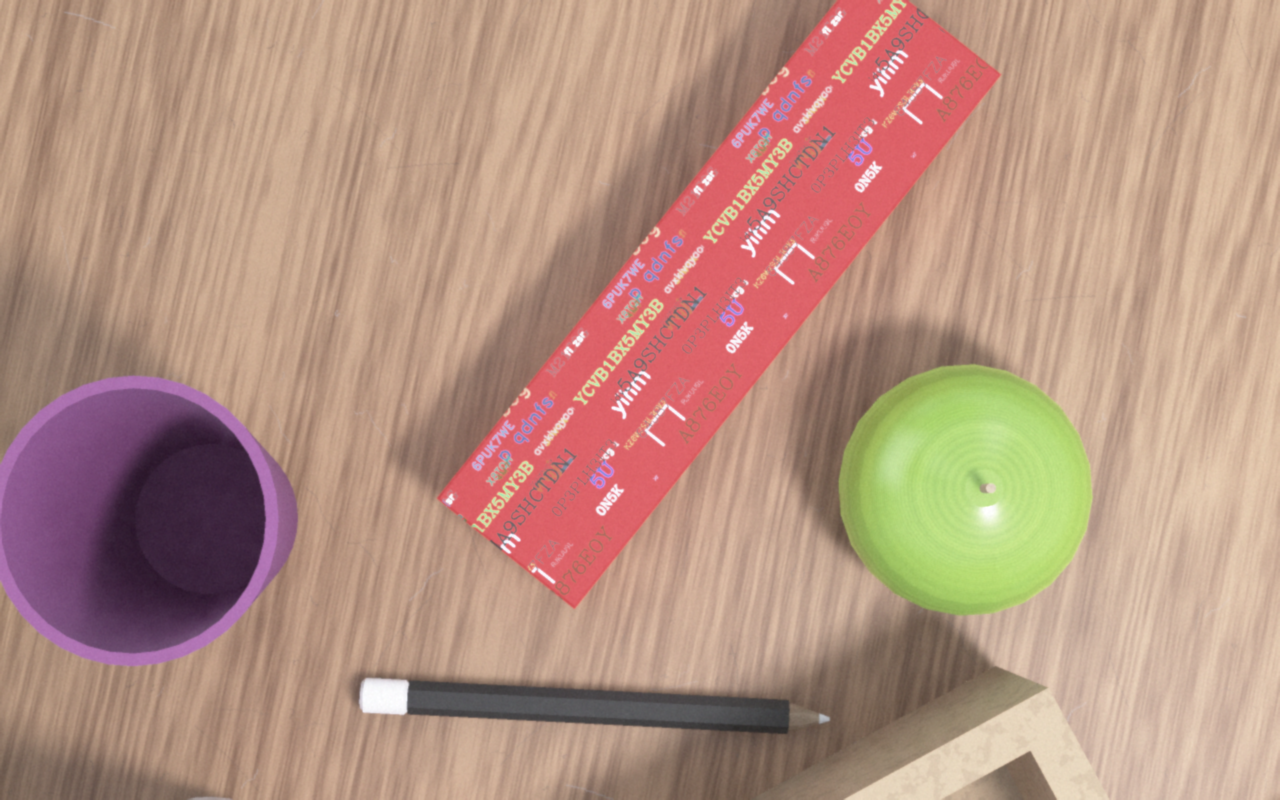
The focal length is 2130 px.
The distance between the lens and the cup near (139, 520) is 60 centimetres.
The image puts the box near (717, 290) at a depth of 58 centimetres.
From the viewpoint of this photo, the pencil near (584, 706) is 60 centimetres away.
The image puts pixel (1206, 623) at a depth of 61 centimetres.
